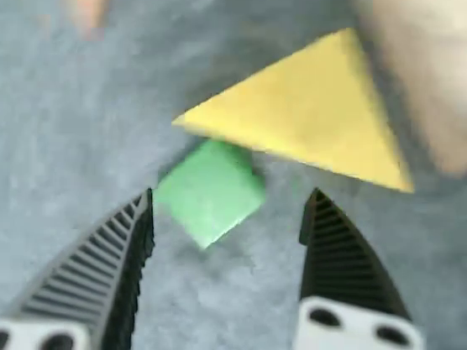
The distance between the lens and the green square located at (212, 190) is 153 millimetres.
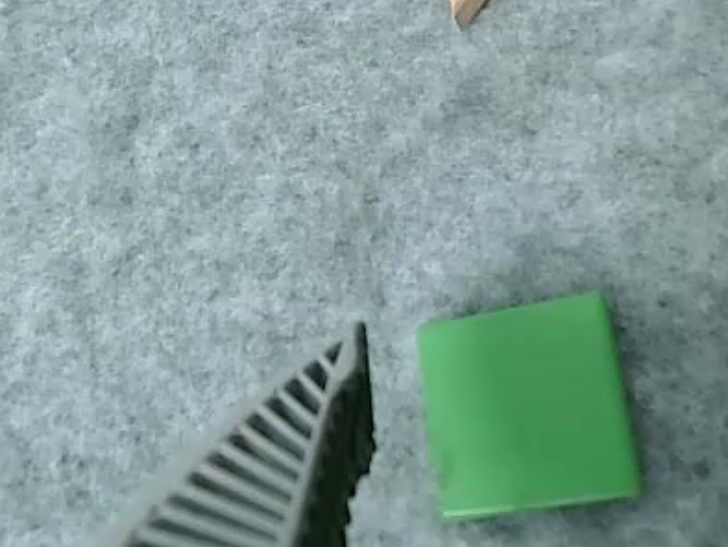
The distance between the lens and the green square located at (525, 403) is 145 millimetres.
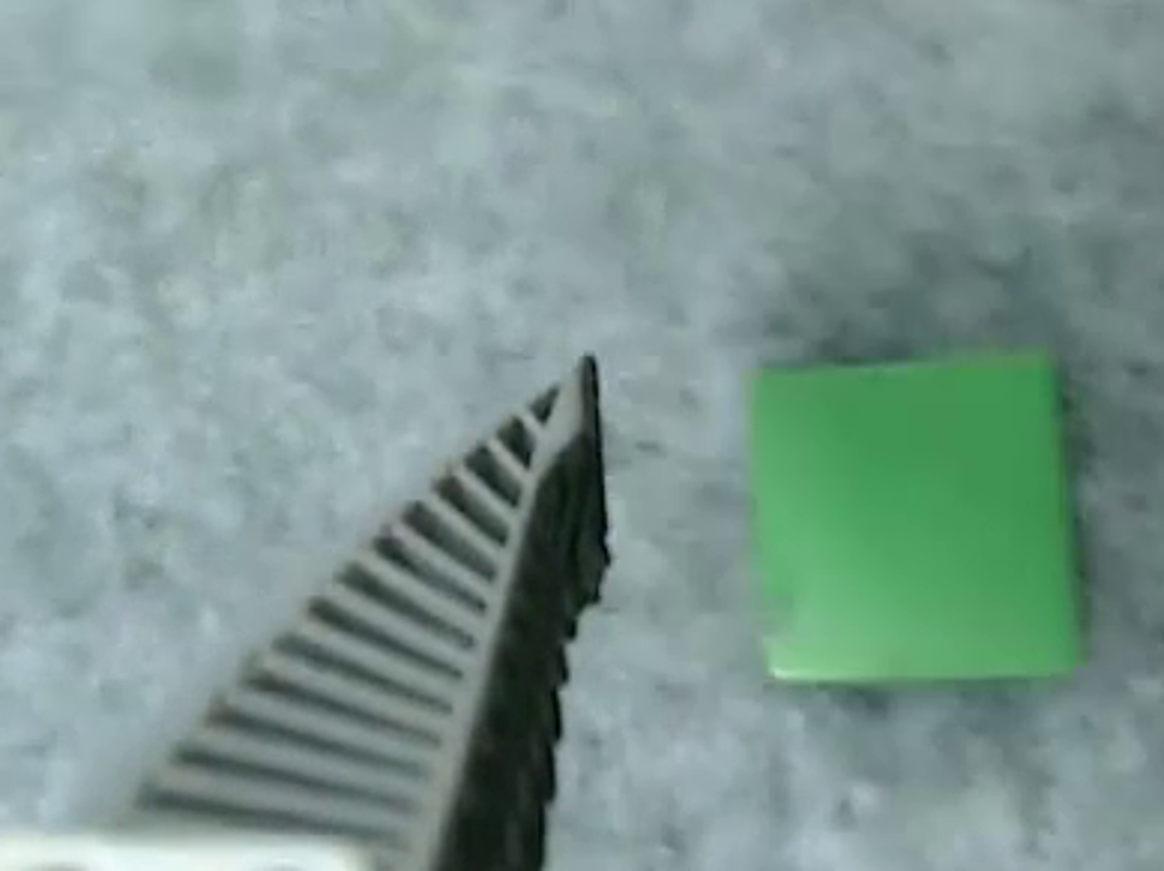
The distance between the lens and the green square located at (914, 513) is 151 millimetres.
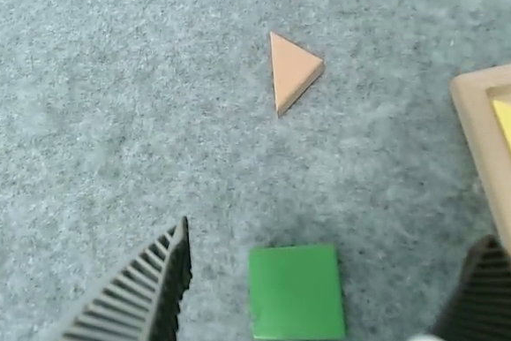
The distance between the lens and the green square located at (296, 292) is 154 millimetres.
